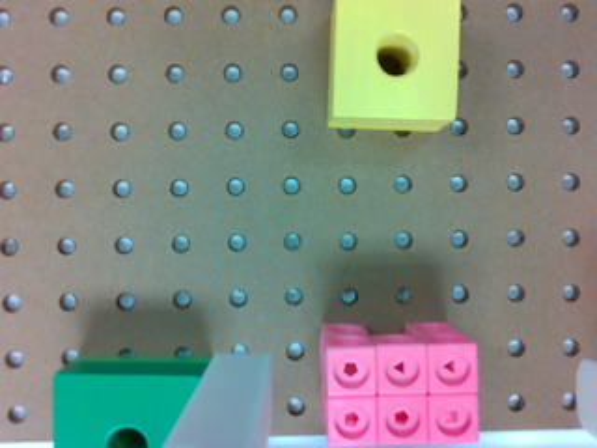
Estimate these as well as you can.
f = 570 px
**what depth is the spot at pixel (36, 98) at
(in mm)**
Approximately 255 millimetres

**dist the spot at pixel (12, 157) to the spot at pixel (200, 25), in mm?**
Approximately 102 millimetres

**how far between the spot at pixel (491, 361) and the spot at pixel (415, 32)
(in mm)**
Approximately 149 millimetres

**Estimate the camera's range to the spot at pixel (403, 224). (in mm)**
Approximately 260 millimetres

